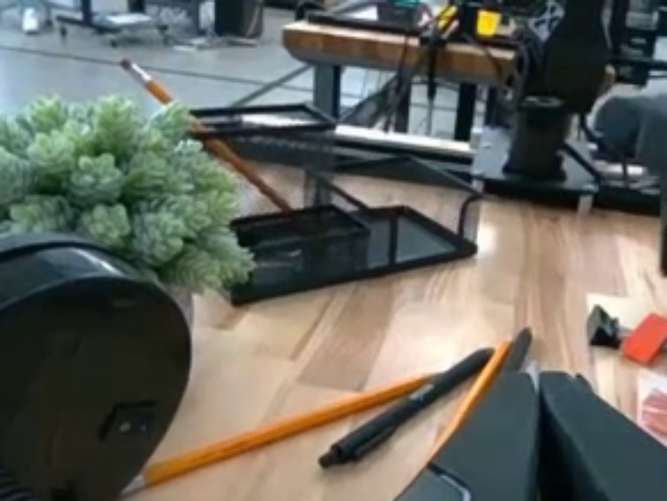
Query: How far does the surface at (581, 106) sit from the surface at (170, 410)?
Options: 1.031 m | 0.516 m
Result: 0.516 m
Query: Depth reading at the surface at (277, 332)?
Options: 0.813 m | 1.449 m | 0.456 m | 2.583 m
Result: 0.456 m
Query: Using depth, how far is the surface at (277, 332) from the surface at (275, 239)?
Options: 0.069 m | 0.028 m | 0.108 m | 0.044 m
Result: 0.108 m
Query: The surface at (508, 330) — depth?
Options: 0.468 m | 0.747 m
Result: 0.468 m
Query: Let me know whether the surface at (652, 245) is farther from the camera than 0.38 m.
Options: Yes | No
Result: Yes
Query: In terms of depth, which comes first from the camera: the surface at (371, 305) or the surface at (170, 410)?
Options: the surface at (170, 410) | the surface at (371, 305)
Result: the surface at (170, 410)
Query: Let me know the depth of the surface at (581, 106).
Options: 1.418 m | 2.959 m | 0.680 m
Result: 0.680 m
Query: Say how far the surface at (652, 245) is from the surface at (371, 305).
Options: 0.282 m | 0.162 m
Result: 0.282 m
